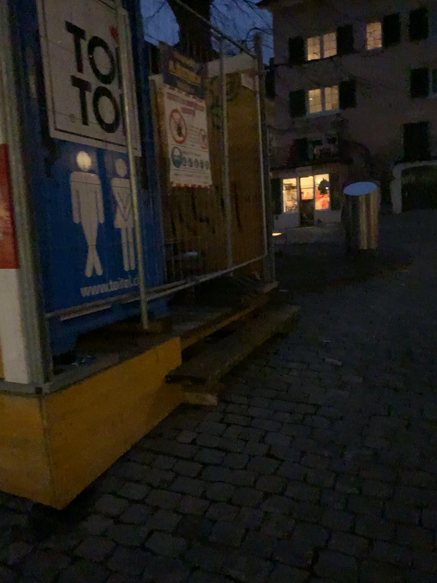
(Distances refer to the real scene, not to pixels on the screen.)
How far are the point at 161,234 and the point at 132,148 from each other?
551 mm

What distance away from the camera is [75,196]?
238 centimetres

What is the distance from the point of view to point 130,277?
281 centimetres

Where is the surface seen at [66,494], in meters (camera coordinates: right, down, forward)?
(-0.66, 0.92, 2.12)

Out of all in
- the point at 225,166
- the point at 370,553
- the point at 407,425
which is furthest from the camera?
the point at 225,166

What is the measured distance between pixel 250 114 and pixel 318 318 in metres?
1.98

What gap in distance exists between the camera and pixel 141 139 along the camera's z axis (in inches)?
114

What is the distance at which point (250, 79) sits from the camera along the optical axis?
4.30 m

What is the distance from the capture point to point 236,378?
125 inches

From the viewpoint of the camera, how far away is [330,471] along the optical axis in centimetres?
224

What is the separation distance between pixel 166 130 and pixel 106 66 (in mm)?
537

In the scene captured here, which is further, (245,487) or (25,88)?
(245,487)

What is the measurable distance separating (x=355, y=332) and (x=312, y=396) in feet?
4.15

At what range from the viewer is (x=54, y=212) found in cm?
224

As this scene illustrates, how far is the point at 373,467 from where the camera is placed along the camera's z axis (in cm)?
227

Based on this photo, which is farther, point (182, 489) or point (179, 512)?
point (182, 489)

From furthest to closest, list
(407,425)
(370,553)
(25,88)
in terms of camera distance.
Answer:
1. (407,425)
2. (25,88)
3. (370,553)

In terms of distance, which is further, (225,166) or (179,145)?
(225,166)

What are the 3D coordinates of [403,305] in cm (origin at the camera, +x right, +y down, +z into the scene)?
(182, 20, 474)

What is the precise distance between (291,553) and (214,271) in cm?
226

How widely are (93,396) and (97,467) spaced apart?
1.12 feet

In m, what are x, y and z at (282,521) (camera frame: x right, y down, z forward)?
(0.26, 0.95, 1.94)

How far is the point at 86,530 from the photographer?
1.94 meters
